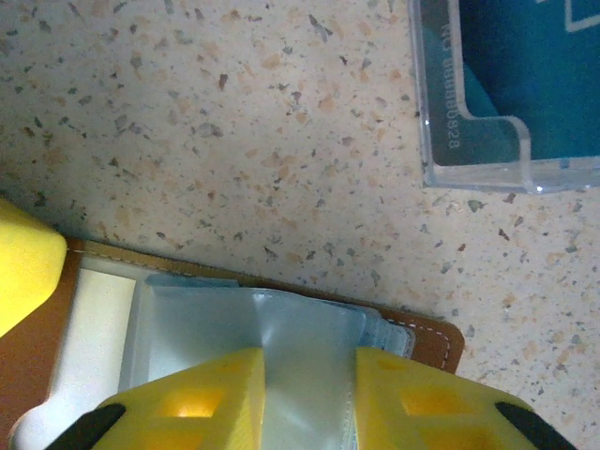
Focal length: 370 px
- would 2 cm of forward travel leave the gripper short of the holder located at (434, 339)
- No
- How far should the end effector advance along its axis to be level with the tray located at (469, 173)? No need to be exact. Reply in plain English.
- Ignoring sideways offset, the tray located at (469, 173) is ahead of the fingertips along the gripper's pointing direction by 1 cm.
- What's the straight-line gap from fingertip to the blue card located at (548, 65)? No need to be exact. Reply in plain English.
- Measured at the fingertips, my distance to the blue card located at (548, 65) is 8 cm.
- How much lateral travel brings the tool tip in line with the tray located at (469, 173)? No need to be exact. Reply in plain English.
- Taken left-right from the claw, the tray located at (469, 173) is located 4 cm to the right.
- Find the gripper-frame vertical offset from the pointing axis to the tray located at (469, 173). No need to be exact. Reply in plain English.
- In the tool frame, the vertical correction needed to align with the tray located at (469, 173) is 5 cm up.
